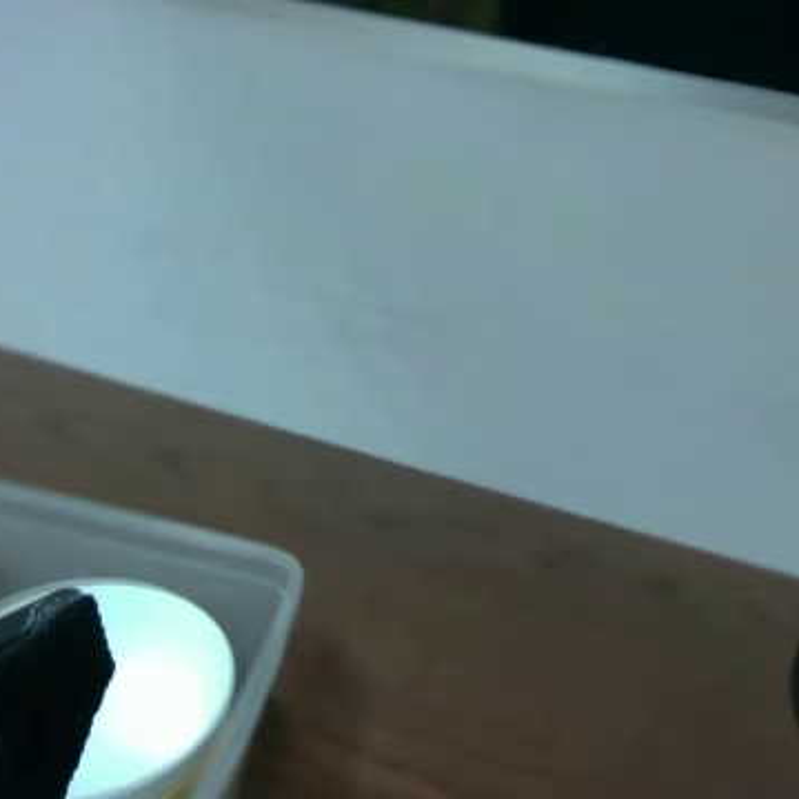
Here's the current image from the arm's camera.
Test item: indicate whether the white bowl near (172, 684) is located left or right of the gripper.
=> left
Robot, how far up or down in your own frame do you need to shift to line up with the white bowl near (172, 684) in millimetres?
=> down: 174 mm
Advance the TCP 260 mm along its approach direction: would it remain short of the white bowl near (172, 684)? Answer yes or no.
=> no
